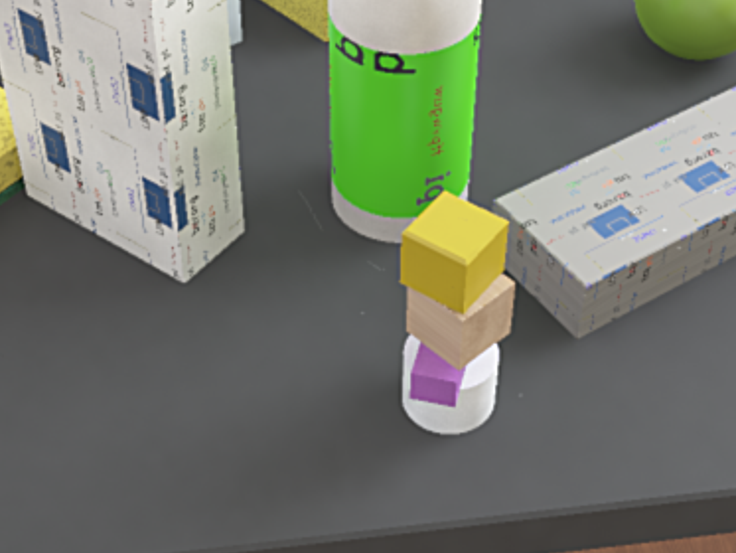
Can you tell how far the bottle near (401, 44) is from the camera, in millimetres?
Answer:
602
At what distance from the camera does the box near (107, 18) appear, in millimetres?
Answer:
578
Camera distance of the block near (452, 251), in millimetres?
Answer:
535
What is the direct line distance between the bottle near (401, 44) and the block near (452, 251), in millimetres?
Answer:
108
Say the depth of the point at (166, 78). [millimetres]
Answer:
584
Let me know the depth of the point at (99, 28). [millimetres]
Answer:
585
Can you tell how far the point at (229, 95) is from the camera, in millimetres?
Answer:
626
